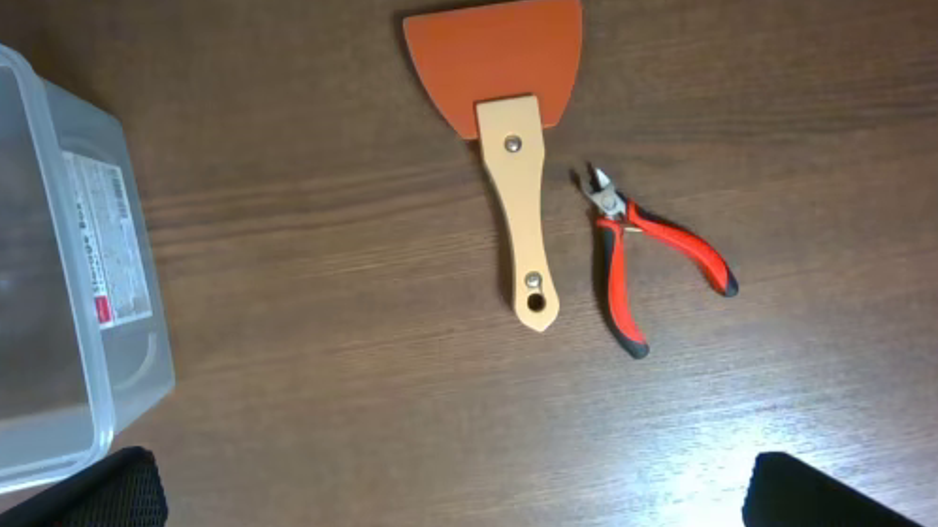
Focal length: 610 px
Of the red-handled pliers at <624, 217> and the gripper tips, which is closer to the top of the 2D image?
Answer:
the red-handled pliers at <624, 217>
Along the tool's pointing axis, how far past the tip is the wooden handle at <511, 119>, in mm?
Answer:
approximately 266 mm
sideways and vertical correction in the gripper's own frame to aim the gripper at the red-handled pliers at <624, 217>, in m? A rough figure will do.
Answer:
right by 0.10 m / down by 0.05 m
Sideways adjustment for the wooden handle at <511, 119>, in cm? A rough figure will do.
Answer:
right by 3 cm
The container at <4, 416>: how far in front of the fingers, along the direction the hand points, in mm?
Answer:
approximately 208 mm
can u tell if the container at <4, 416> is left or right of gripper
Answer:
left
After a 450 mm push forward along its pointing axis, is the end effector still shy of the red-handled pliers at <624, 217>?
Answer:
no
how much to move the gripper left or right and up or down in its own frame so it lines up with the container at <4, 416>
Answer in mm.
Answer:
left by 260 mm / down by 160 mm
